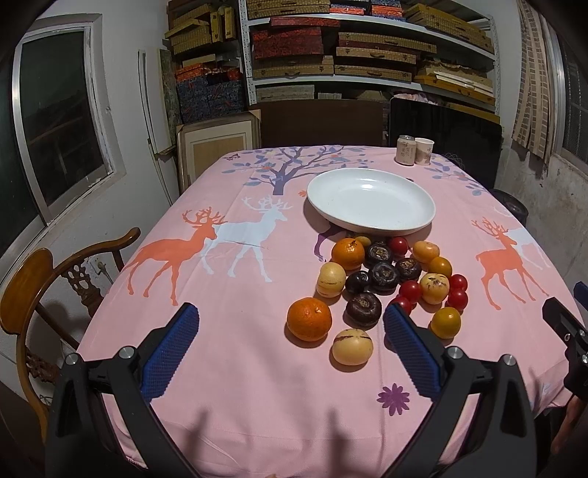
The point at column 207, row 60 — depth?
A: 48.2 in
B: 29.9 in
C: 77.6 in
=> A: 48.2 in
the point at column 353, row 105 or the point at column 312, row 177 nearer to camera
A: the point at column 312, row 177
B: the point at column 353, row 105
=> A: the point at column 312, row 177
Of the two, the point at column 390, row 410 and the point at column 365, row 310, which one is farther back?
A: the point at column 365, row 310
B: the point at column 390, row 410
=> A: the point at column 365, row 310
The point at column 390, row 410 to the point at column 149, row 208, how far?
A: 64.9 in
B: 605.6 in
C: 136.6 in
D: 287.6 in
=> A: 64.9 in
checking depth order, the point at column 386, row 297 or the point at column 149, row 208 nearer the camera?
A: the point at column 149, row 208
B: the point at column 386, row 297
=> B: the point at column 386, row 297
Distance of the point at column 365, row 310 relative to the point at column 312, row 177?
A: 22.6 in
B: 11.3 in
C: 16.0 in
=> C: 16.0 in
